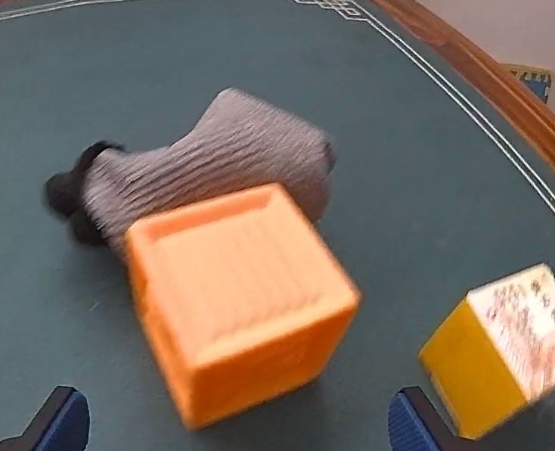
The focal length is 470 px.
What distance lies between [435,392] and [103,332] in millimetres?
135

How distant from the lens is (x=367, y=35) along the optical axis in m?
0.408

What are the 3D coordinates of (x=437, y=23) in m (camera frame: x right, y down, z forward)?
(0.192, -0.242, 0.495)

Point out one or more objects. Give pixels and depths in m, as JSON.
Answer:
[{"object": "grey sock", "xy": [201, 174], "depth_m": 0.160}, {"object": "orange cube", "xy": [239, 299], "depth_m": 0.128}, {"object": "small yellow-sided carton", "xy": [511, 348], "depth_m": 0.140}]

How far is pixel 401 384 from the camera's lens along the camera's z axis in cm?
17.4

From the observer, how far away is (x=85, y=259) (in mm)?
190

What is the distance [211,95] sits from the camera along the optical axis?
291 millimetres

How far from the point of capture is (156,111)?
0.272m

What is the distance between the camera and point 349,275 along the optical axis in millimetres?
208

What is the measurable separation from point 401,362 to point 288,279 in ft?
0.253

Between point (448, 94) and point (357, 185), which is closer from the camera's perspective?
point (357, 185)

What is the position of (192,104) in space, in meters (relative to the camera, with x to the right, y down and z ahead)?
(-0.052, -0.076, 0.281)

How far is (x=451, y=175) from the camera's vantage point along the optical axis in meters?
0.275

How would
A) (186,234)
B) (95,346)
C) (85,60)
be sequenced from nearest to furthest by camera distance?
1. (186,234)
2. (95,346)
3. (85,60)

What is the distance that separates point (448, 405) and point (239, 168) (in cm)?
12.2

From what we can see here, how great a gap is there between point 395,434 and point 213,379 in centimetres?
5.1

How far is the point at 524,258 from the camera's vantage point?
237mm

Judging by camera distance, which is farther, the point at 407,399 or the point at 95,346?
the point at 95,346
